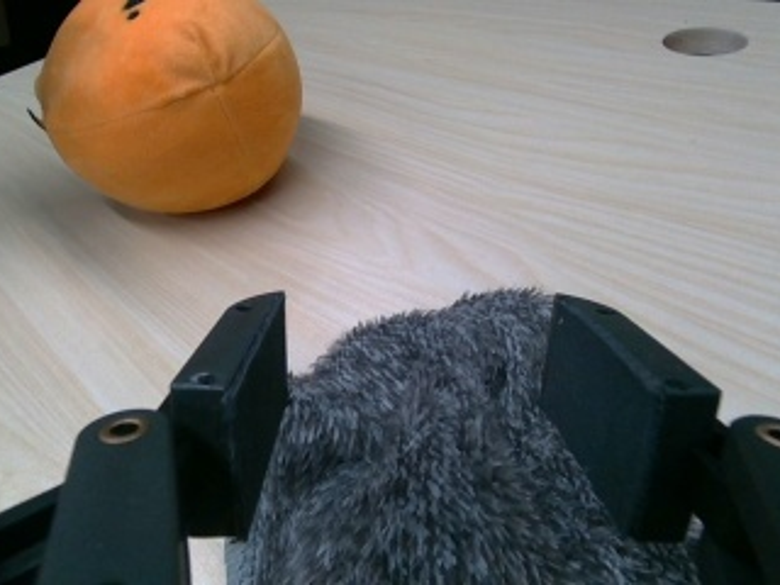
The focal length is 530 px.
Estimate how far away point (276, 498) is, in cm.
13.2
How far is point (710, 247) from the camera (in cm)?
21.3
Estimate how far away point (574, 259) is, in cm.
22.0
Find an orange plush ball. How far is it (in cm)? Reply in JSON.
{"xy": [169, 79], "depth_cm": 22.0}
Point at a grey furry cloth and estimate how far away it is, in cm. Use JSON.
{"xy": [427, 491], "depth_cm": 11.0}
